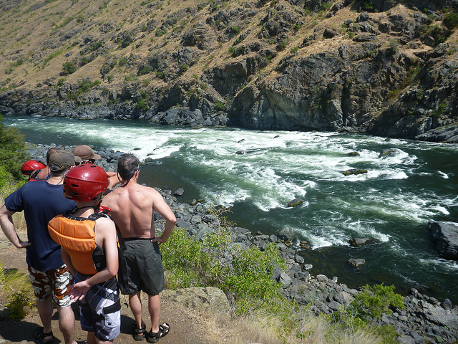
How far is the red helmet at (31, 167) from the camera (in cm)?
410.2
